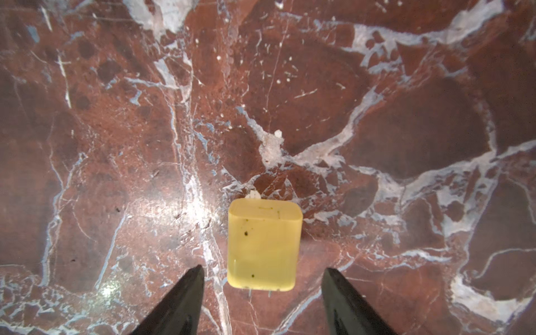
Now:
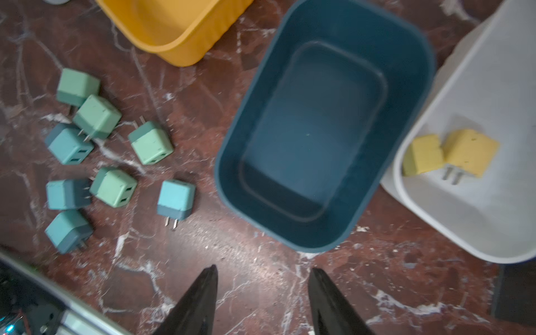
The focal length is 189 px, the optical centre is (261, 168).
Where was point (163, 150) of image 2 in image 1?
out of view
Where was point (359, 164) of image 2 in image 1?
out of view
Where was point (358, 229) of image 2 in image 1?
out of view
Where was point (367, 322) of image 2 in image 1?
[352, 115]
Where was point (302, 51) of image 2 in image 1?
out of view
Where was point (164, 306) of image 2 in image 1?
out of view
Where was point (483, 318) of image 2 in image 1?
out of view
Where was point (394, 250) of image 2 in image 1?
out of view
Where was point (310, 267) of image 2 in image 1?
[188, 50]
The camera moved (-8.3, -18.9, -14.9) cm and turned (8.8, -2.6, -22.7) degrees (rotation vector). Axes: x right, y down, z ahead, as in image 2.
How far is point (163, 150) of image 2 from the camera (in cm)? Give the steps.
Match in image 1: out of view, so can't triangulate
Depth ≈ 26.2 cm
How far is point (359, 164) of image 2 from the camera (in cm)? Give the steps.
Match in image 1: out of view, so can't triangulate
Depth ≈ 23.7 cm
